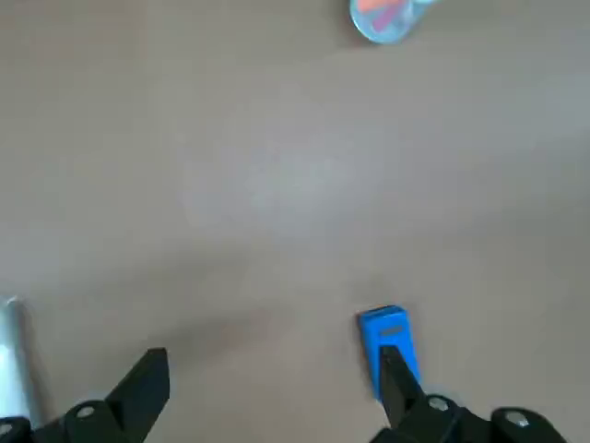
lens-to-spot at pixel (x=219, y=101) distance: 42.1 cm
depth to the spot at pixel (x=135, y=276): 41.1 cm
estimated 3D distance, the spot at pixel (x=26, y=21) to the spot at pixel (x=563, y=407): 82.5 cm
